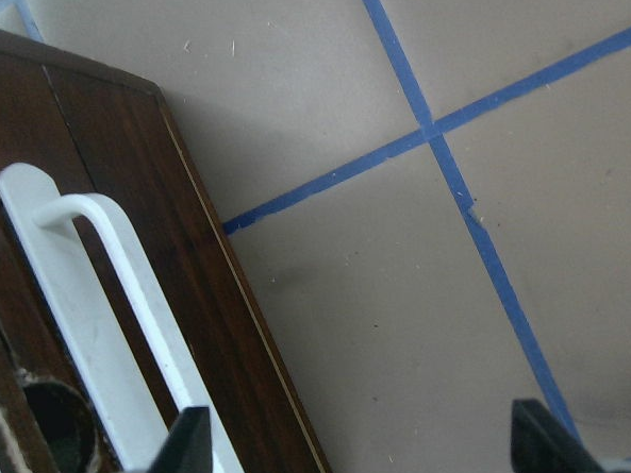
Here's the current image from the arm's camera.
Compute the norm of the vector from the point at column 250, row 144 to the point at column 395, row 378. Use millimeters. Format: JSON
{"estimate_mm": 192}
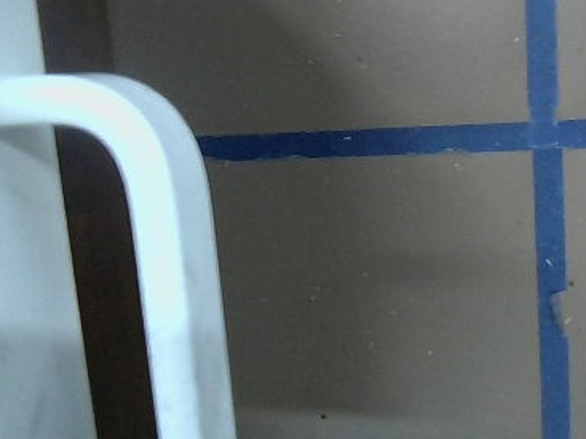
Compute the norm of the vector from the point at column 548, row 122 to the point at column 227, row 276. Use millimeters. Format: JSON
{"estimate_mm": 134}
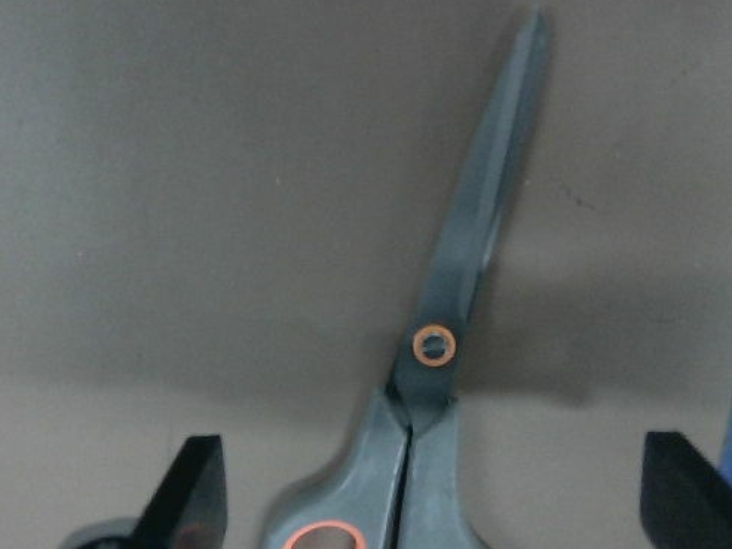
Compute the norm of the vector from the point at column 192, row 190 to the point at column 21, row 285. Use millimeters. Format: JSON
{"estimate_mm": 55}
